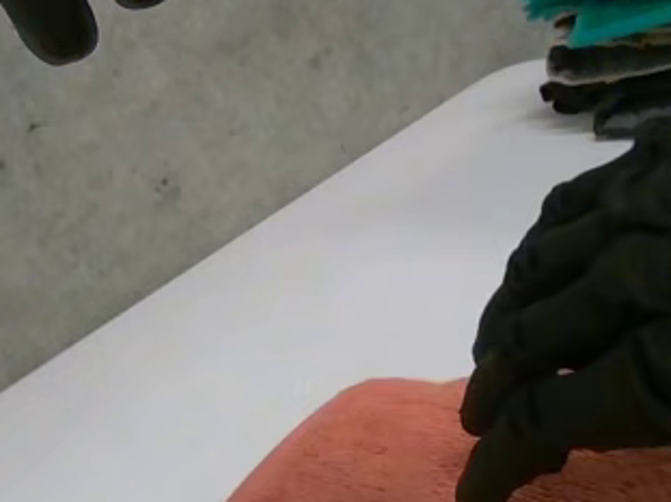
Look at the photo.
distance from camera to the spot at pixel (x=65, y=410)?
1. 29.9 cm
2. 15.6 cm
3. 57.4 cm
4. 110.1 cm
3
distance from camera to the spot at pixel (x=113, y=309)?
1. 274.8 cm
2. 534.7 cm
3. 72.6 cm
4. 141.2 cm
3
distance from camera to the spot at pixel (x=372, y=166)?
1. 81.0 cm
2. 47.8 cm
1
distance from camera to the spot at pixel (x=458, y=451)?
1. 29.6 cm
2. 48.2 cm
1
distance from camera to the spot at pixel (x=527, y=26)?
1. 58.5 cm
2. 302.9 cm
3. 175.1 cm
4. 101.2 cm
4
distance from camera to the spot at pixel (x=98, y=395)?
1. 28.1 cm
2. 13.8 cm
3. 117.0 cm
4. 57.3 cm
4
